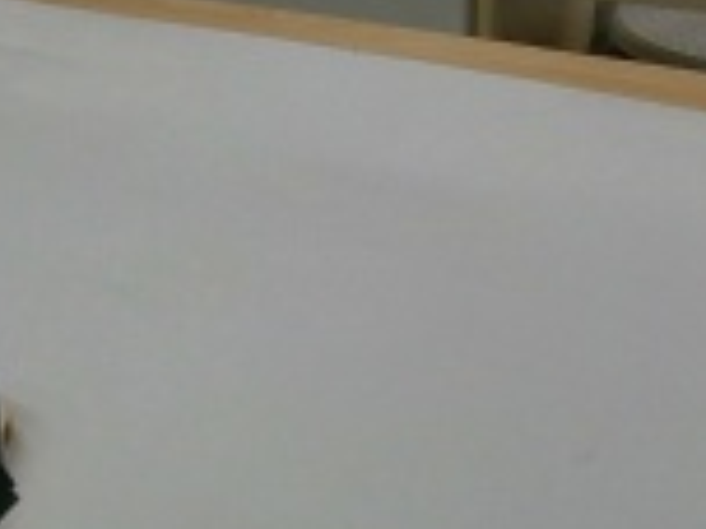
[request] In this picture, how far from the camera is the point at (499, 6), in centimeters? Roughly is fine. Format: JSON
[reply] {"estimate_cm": 161}
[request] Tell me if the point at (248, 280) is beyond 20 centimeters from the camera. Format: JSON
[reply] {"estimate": true}
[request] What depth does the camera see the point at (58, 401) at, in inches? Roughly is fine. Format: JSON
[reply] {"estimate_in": 11}
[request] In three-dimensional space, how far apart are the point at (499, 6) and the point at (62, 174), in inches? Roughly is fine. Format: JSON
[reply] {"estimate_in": 52}
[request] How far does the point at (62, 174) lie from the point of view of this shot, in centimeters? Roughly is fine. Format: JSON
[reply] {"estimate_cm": 39}
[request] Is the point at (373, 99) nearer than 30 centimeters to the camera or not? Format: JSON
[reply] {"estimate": false}
